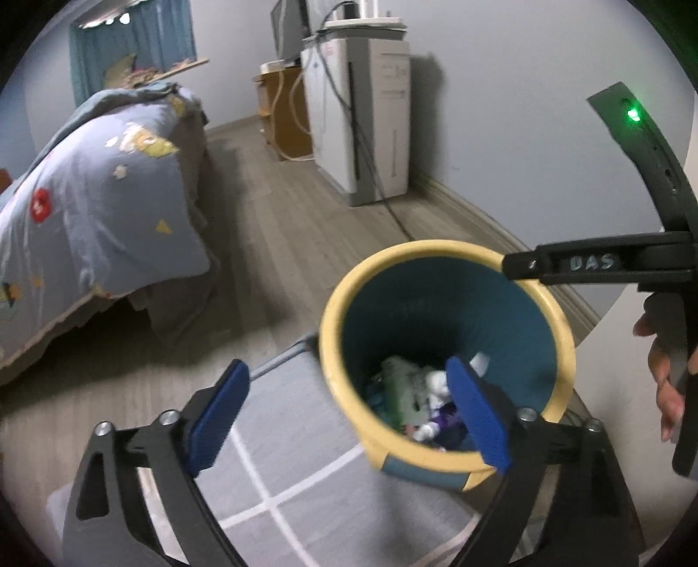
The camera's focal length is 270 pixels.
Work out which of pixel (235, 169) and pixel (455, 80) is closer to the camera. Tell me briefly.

Checking pixel (235, 169) against pixel (455, 80), the one with less depth is pixel (455, 80).

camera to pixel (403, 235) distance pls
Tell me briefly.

Relative to the camera, pixel (403, 235) sits at a depth of 761 mm.

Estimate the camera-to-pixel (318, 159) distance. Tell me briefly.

The depth of pixel (318, 159) is 1024 mm.

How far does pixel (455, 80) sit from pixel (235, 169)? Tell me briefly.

The Euclidean distance from pixel (235, 169) to pixel (455, 80) measures 1194 mm.

